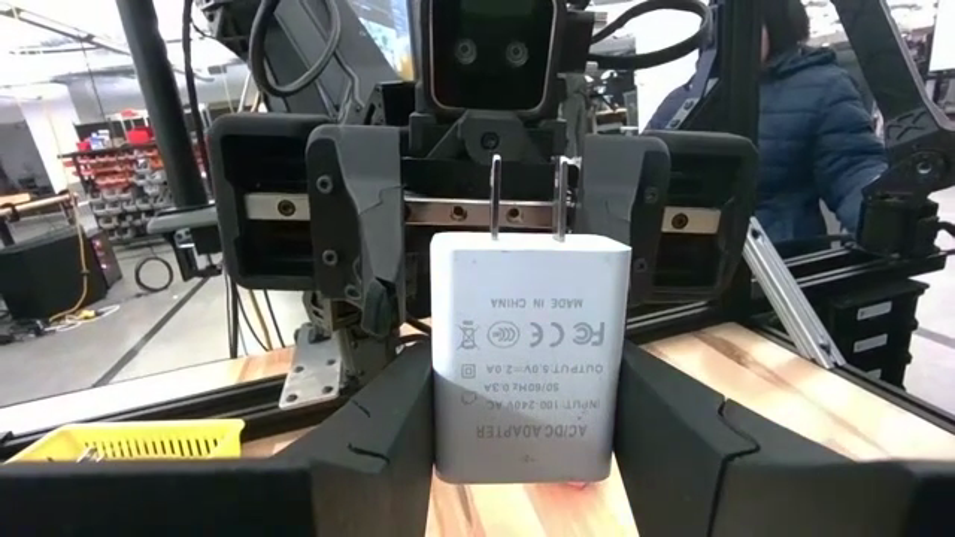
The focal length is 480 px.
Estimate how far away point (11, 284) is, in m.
3.242
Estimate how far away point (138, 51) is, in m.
0.687
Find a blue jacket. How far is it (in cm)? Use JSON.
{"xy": [821, 143], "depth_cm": 105.1}
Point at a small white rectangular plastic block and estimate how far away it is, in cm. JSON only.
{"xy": [528, 290], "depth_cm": 8.1}
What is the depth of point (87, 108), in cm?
428.4
